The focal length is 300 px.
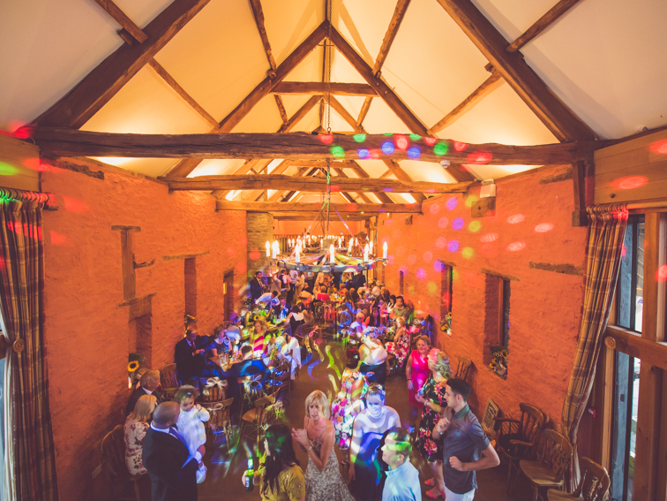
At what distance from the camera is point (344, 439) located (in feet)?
13.7

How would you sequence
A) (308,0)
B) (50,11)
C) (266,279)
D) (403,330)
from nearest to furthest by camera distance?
(50,11) < (308,0) < (403,330) < (266,279)

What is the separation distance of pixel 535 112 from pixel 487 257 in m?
2.63

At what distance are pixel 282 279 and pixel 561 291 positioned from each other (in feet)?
28.6

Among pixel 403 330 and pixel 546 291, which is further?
pixel 403 330

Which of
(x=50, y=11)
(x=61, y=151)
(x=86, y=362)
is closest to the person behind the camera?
(x=50, y=11)

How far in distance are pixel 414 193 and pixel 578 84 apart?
533cm

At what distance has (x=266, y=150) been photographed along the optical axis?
3.34 m

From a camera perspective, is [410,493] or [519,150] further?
[519,150]

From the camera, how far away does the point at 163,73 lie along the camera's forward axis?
357 cm

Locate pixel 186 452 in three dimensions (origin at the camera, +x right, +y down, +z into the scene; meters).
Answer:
(-1.41, 1.93, 2.85)

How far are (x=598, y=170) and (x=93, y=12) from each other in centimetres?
506

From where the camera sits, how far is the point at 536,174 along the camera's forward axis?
4114 mm

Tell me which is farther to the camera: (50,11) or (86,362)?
(86,362)

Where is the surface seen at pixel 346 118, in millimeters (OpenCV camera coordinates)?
(294, -3093, 7048)

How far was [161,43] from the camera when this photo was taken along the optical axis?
3056mm

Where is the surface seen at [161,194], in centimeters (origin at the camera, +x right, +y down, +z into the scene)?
(-314, -102, 543)

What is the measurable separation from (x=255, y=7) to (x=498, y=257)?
199 inches

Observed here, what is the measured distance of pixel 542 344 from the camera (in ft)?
12.9

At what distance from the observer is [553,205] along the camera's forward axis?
3.78 metres

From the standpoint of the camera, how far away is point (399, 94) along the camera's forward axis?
202 inches

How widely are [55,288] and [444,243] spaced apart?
684cm

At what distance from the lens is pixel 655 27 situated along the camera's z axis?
2.27 meters
